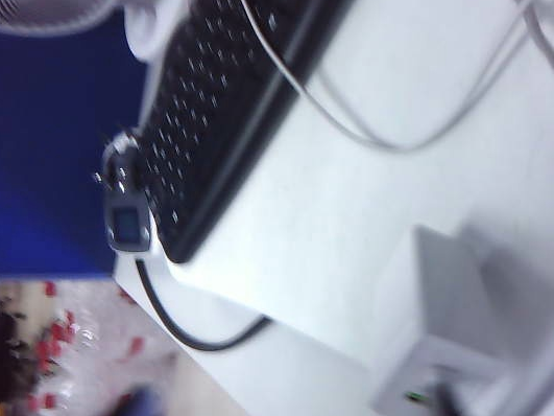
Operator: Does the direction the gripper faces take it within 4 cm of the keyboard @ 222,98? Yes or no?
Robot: No
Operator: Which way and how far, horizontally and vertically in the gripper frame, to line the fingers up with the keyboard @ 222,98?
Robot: 7.9 cm to the left / 3.4 cm down
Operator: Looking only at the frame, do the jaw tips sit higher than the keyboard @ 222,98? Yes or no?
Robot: No
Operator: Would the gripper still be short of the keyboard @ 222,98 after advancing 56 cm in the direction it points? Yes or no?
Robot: No
